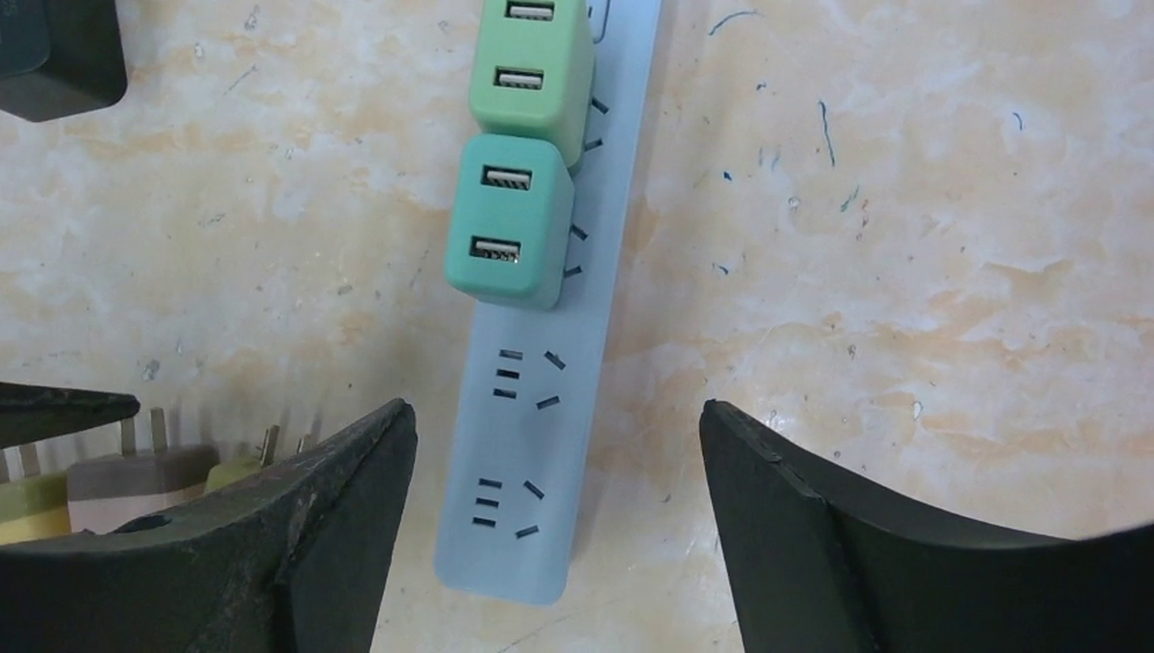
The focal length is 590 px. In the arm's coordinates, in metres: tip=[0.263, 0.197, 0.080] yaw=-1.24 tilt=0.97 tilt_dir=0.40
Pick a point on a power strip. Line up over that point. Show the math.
Power strip: pixel (531, 380)
Going straight down, the gripper lands at: (575, 407)
Offset right in the picture ~ -0.014 m
Offset up in the picture ~ 0.008 m
Picture right, in the arm's axes = (cos(yaw), sin(yaw)) = (cos(-1.24), sin(-1.24)) = (0.325, -0.946)
Picture up, in the arm's axes = (-sin(yaw), cos(yaw)) = (0.946, 0.325)
Move = offset right * picture right + offset up * picture up = -0.014 * (0.325, -0.946) + 0.008 * (0.946, 0.325) = (0.003, 0.016) m
Goal = tip + move = (0.263, 0.197) + (0.003, 0.016) = (0.266, 0.213) m
Length of the move = sqrt(0.003**2 + 0.016**2) = 0.016 m
Lined up already (within 0.02 m)? 0.016 < 0.02, so yes
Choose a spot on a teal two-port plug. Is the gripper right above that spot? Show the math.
Teal two-port plug: pixel (506, 245)
Going straight down, the gripper lands at: (575, 407)
Offset right in the picture ~ -0.013 m
Offset up in the picture ~ 0.040 m
Picture right, in the arm's axes = (cos(yaw), sin(yaw)) = (cos(-1.24), sin(-1.24)) = (0.325, -0.946)
Picture up, in the arm's axes = (-sin(yaw), cos(yaw)) = (0.946, 0.325)
Move = offset right * picture right + offset up * picture up = -0.013 * (0.325, -0.946) + 0.040 * (0.946, 0.325) = (0.034, 0.025) m
Goal = tip + move = (0.263, 0.197) + (0.034, 0.025) = (0.297, 0.222) m
Length of the move = sqrt(0.034**2 + 0.025**2) = 0.042 m
Lined up (within 0.02 m)? 0.042 >= 0.02, so no
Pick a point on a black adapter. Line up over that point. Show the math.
Black adapter: pixel (61, 53)
Going straight down, the gripper lands at: (575, 407)
Offset right in the picture ~ -0.185 m
Offset up in the picture ~ 0.125 m
Picture right, in the arm's axes = (cos(yaw), sin(yaw)) = (cos(-1.24), sin(-1.24)) = (0.325, -0.946)
Picture up, in the arm's axes = (-sin(yaw), cos(yaw)) = (0.946, 0.325)
Move = offset right * picture right + offset up * picture up = -0.185 * (0.325, -0.946) + 0.125 * (0.946, 0.325) = (0.058, 0.216) m
Goal = tip + move = (0.263, 0.197) + (0.058, 0.216) = (0.321, 0.413) m
Length of the move = sqrt(0.058**2 + 0.216**2) = 0.224 m
Lined up already (within 0.02 m)? 0.224 >= 0.02, so no
